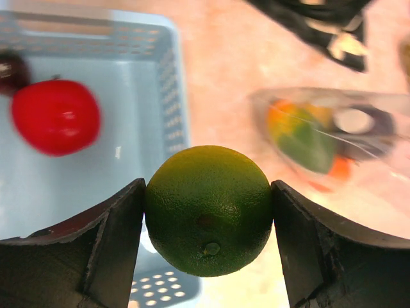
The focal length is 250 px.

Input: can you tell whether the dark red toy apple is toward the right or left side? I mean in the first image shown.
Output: Left.
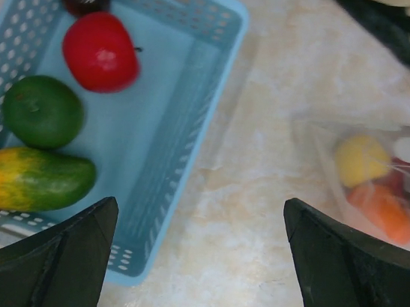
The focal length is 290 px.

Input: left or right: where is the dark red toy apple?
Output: Left.
